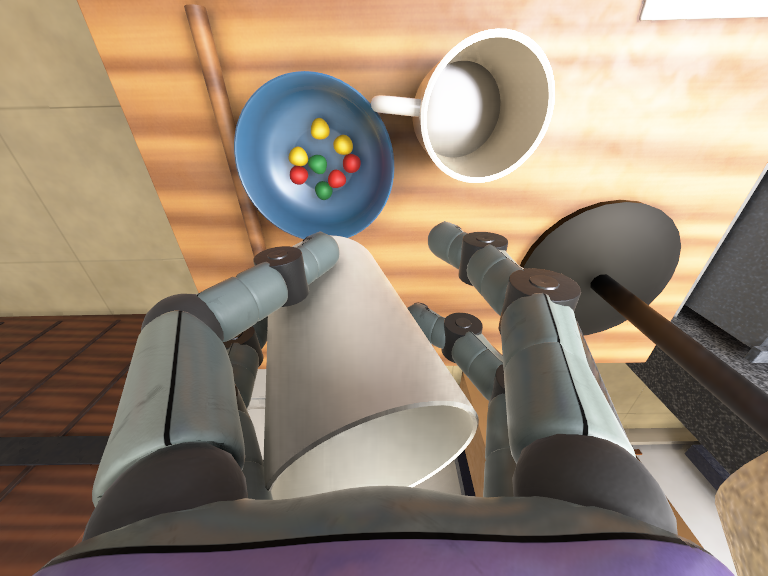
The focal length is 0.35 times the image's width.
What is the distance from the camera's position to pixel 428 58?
26.1cm

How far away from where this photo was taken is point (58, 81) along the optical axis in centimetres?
92.4

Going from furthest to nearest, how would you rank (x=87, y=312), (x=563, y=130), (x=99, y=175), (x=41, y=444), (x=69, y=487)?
(x=87, y=312) > (x=99, y=175) > (x=41, y=444) > (x=69, y=487) > (x=563, y=130)

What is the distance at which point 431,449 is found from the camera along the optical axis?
0.12 meters

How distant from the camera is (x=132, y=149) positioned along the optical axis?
1.03 m

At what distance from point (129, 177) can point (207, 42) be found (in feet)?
3.79

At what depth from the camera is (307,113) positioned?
0.895 ft

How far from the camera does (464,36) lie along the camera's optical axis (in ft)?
0.83

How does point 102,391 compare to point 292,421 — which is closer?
point 292,421

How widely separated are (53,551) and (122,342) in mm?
770

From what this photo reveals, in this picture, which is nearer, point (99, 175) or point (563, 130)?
point (563, 130)

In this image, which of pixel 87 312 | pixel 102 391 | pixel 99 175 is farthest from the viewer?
pixel 87 312

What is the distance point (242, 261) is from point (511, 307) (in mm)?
358

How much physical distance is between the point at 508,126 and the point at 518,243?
0.14 meters

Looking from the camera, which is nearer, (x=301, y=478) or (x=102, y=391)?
(x=301, y=478)

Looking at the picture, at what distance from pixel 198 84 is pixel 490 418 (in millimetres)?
354

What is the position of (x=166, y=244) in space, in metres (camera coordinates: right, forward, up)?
(-0.894, 1.212, 0.179)

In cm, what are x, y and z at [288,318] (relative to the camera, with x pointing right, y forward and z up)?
(-3.5, 10.8, -1.1)

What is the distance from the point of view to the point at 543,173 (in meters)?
0.31

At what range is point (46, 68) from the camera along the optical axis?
2.976 ft

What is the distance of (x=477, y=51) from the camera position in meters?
0.22

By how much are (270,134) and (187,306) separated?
257 millimetres

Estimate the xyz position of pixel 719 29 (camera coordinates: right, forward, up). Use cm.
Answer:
(28.6, 25.2, 22.1)
